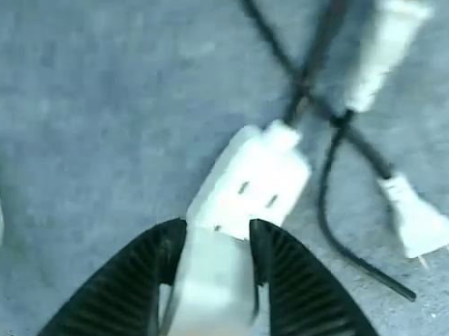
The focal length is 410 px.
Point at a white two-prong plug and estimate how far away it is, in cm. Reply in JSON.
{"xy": [424, 229], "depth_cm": 18.2}
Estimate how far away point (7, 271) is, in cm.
20.5
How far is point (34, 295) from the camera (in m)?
0.214
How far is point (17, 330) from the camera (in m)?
0.229
